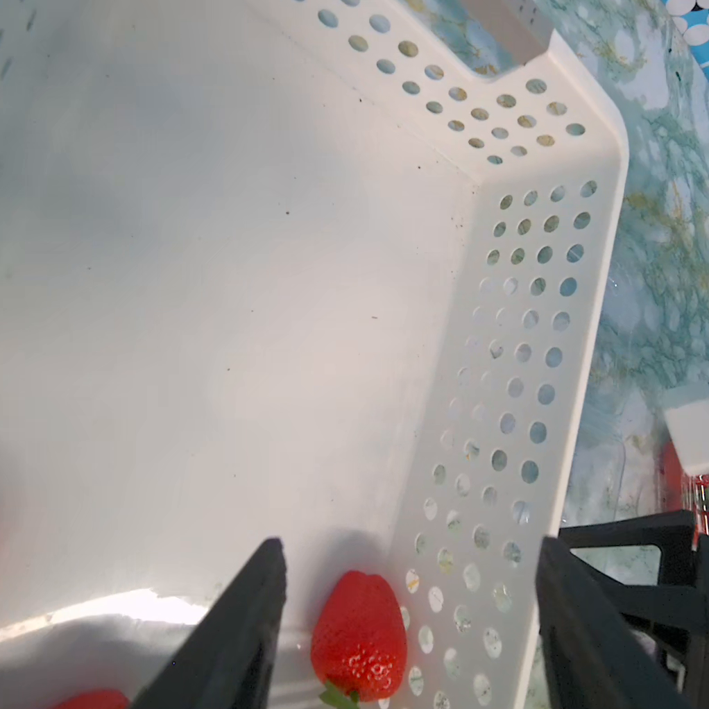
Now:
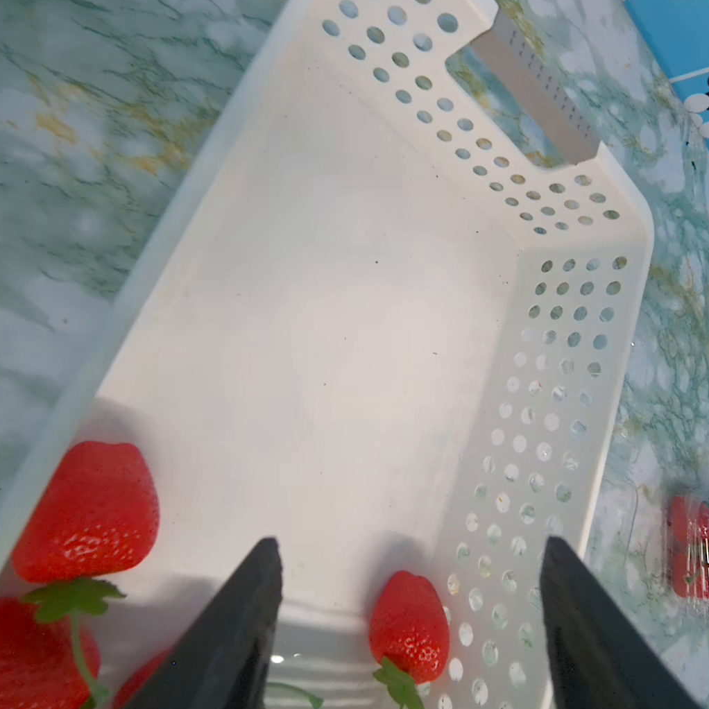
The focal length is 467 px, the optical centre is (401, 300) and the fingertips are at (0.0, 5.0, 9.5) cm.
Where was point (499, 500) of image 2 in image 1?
[459, 482]
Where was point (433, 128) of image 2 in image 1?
[343, 33]
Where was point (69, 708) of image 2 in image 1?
out of view
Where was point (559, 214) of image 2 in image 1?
[514, 135]
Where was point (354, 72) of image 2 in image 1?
out of view
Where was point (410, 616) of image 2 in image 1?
[357, 629]
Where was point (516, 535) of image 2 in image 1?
[478, 522]
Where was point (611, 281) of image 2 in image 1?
[579, 212]
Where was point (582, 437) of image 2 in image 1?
[550, 402]
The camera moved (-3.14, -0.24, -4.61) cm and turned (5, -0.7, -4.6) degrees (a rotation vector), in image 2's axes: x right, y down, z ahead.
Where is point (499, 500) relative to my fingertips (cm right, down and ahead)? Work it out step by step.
Same point in image 1: (459, 482)
Lens distortion: small
Without the rotation = (459, 482) rotated by (-5, 0.7, 4.6) degrees = (450, 536)
Parallax in x = 450 - 499 = -49 px
Pixels from centre = 450 - 401 = 49 px
Depth = (focal length * move right - pixels from centre * move ahead) / parallax = (467 * (-3.14) - 49 * (-4.61)) / (-49) = (-1466.38 - (-225.89)) / (-49) = -1240.49 / (-49) = 25.3 cm
Right of the camera ~ 5.3 cm
Down from the camera ~ 10.2 cm
From the fingertips = (right, down, depth) - fingertips = (5.3, 10.2, 25.3) - (0.0, 5.0, 9.5) = (5.3, 5.2, 15.8) cm
If I closed now, would that point be between the fingertips? no
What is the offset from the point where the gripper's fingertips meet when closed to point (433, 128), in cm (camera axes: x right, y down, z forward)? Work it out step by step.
Same point in image 1: (343, 33)
Lens distortion: small
Without the rotation = (343, 33) rotated by (-5, 0.7, 4.6) degrees = (370, 82)
Parallax in x = 370 - 433 = -63 px
Pixels from centre = 370 - 401 = -31 px
Depth = (focal length * move right - pixels from centre * move ahead) / parallax = (467 * (-3.14) - (-31) * (-4.61)) / (-63) = (-1466.38 - 142.91) / (-63) = -1609.29 / (-63) = 25.5 cm
Right of the camera ~ 1.8 cm
Down from the camera ~ -8.8 cm
From the fingertips = (right, down, depth) - fingertips = (1.8, -8.8, 25.5) - (0.0, 5.0, 9.5) = (1.8, -13.8, 16.0) cm
If I closed now, would that point be between the fingertips? no
